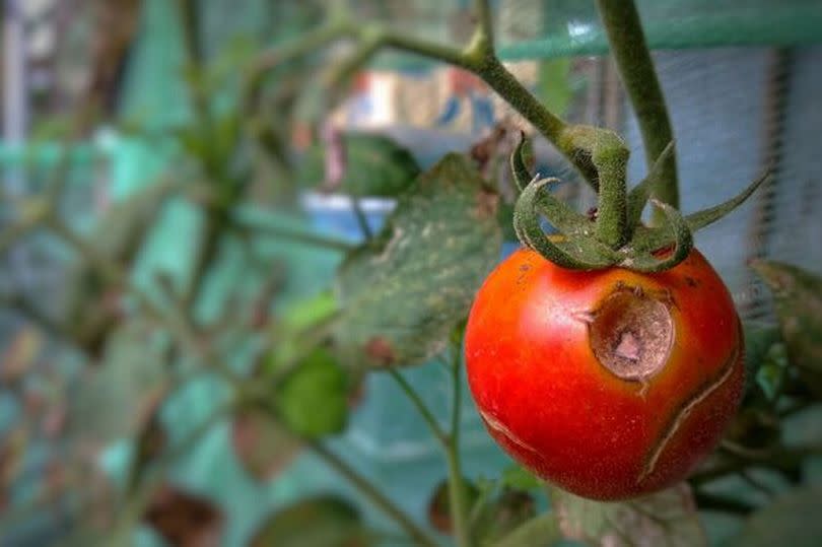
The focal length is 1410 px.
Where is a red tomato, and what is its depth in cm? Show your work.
Location: (604, 371)
Opposite edges: (466, 353), (742, 388)
Span in pixels = sqrt((742 - 466)**2 + (388 - 353)**2) = 278 px
Physical span ~ 5.6 cm
Depth = focal length * physical span / span in pixels = 1410 * 5.6 / 278 = 28.4 cm
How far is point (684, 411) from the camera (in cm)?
27.8
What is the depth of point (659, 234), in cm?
29.0
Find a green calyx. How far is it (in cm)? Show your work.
Location: (610, 215)
Opposite edges: (517, 201), (736, 207)
Span in pixels = sqrt((736 - 517)**2 + (207 - 201)**2) = 219 px
Physical span ~ 4.5 cm
Depth = focal length * physical span / span in pixels = 1410 * 4.5 / 219 = 29.0 cm
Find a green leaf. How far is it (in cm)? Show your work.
Location: (418, 270)
Opposite edges: (357, 365), (479, 175)
Span in pixels = sqrt((479 - 357)**2 + (365 - 175)**2) = 226 px
Physical span ~ 6.3 cm
Depth = focal length * physical span / span in pixels = 1410 * 6.3 / 226 = 39.3 cm
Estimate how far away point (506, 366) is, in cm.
28.5
